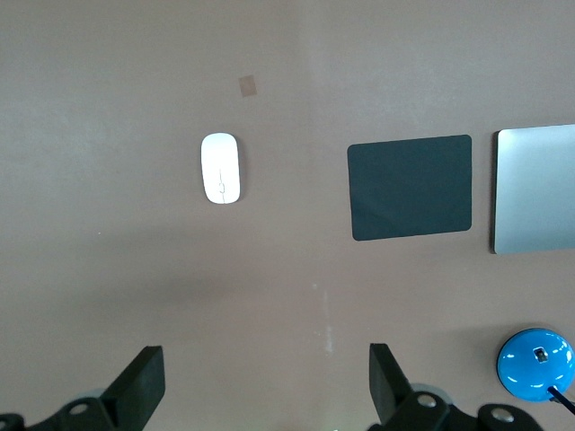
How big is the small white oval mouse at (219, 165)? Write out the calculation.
Real span: about 11.3 cm
Opposite edges: (218, 133), (222, 203)
Span in pixels = sqrt((222 - 218)^2 + (203 - 133)^2) = 70 px
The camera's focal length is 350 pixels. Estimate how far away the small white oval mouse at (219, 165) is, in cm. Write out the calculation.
Distance from the camera = focal length * real span / span in pixels = 350 * 11.3 / 70 = 56.5 cm
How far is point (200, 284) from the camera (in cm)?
60.6
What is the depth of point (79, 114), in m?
0.547
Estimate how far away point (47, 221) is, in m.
0.578
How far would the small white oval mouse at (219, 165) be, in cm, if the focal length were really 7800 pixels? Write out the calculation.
Distance from the camera = focal length * real span / span in pixels = 7800 * 11.3 / 70 = 1259.1 cm
